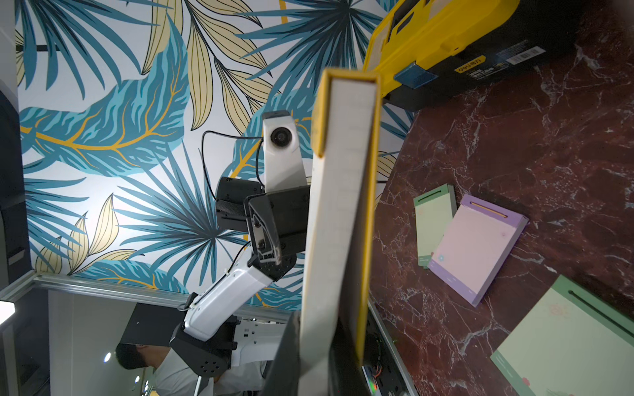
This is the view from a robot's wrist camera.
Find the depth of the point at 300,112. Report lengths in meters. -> 0.626 m
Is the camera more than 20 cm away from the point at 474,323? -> yes
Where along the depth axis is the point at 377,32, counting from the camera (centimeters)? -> 54.7 cm
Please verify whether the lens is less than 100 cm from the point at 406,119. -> yes
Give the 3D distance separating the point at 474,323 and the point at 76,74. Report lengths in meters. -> 0.938 m
